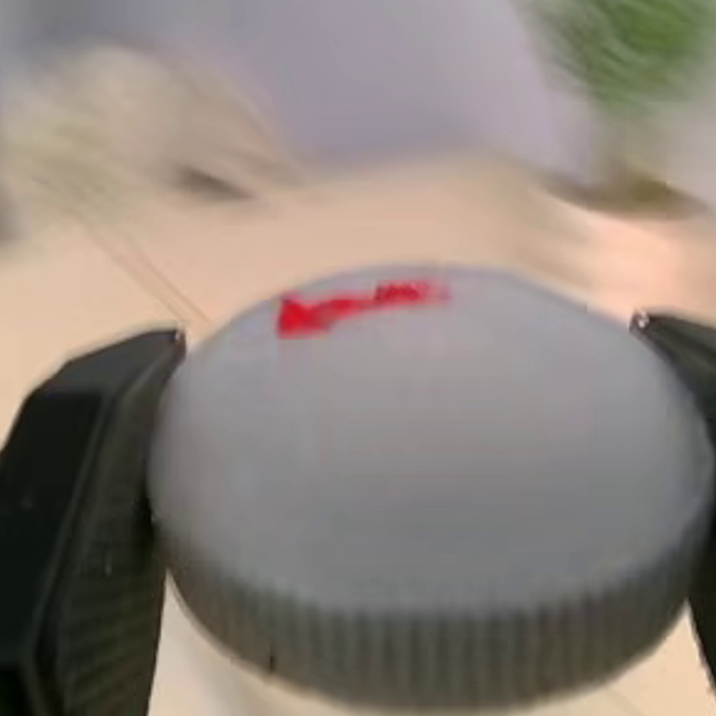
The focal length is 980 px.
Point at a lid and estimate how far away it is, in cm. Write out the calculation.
Location: (429, 476)
Edges: (149, 490), (714, 490)
Apparent span = 714 - 149 = 565 px
True span ≈ 4.5 cm
Distance from the camera = focal length * true span / apparent span = 980 * 4.5 / 565 = 7.8 cm
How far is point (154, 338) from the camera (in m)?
0.092
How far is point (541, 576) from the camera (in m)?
0.068
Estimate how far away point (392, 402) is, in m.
0.083
